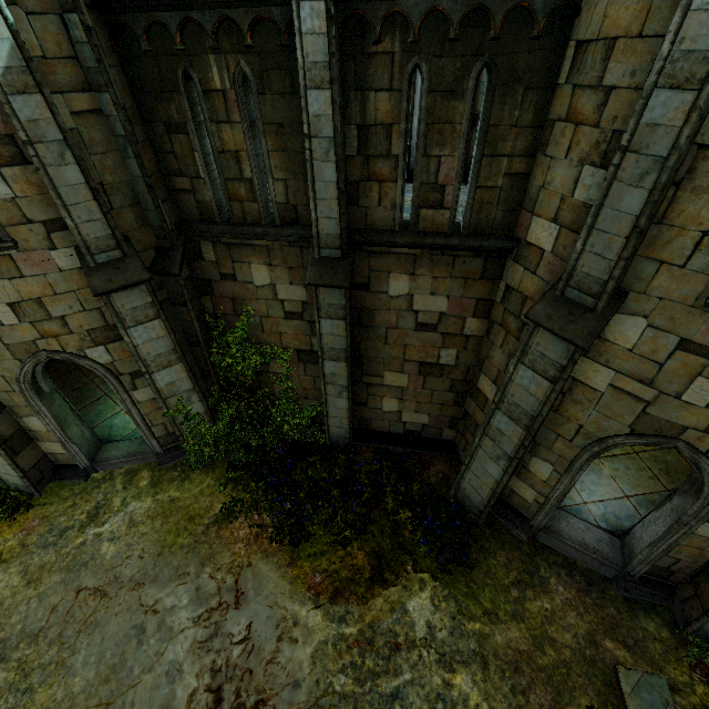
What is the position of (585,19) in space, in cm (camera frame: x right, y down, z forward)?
(288, -418, 442)

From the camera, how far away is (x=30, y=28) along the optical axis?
4.98 metres

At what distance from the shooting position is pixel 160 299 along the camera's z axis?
7.91m

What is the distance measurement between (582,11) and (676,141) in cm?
223

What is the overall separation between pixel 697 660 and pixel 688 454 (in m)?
4.37

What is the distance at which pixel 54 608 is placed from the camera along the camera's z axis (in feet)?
24.1

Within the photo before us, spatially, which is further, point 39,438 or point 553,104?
point 39,438

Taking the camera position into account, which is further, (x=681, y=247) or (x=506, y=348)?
(x=506, y=348)

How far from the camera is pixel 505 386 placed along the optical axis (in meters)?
6.63

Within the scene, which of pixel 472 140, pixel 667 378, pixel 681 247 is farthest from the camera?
pixel 472 140

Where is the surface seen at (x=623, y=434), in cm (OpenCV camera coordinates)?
(445, 133, 587)

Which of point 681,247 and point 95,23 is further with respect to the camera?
point 95,23

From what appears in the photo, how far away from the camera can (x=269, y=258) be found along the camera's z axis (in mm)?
7609

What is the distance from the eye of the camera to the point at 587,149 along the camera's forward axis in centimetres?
480

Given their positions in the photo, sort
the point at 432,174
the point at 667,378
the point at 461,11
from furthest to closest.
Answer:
the point at 432,174
the point at 667,378
the point at 461,11

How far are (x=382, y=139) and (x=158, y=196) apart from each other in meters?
4.40

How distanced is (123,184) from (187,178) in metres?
1.12

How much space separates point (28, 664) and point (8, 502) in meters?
4.08

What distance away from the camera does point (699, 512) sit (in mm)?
5879

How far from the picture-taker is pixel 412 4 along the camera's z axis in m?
4.70

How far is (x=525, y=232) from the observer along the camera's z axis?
6.16m

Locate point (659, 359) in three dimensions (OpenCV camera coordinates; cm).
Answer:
(436, 7, 506)

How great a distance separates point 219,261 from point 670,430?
8.81 m
